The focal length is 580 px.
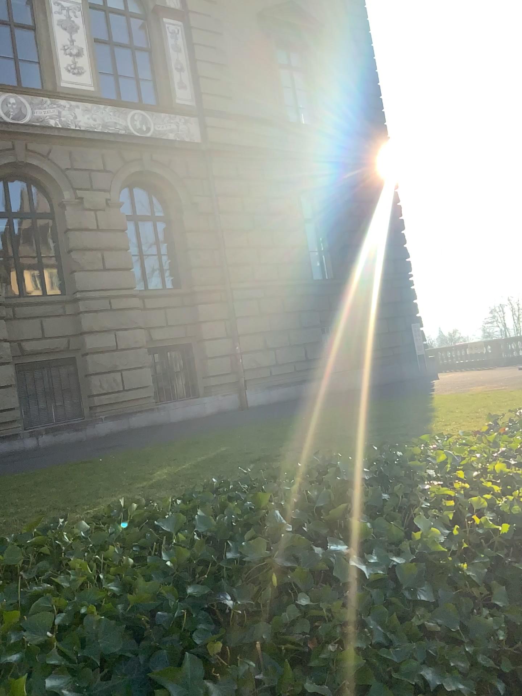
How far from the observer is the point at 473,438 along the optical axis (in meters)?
1.84

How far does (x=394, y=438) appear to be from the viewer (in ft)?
6.19

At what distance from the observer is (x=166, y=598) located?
0.98m

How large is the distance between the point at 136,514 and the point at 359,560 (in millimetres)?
628

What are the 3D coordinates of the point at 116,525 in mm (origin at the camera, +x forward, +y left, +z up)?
(1331, 329, -424)

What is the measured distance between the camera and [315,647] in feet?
2.93

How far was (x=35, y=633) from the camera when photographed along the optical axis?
0.88 meters

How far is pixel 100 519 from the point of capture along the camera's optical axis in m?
1.40

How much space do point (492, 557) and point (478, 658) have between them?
0.24 m

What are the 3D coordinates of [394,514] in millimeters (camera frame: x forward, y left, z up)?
(1266, -294, -379)

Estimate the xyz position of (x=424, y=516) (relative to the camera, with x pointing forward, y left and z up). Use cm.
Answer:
(127, -36, -39)

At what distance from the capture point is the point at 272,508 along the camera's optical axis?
127 centimetres

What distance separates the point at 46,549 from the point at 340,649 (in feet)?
2.32

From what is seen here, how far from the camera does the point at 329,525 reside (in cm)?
125

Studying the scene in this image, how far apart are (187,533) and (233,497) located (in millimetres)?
256

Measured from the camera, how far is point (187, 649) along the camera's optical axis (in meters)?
0.88
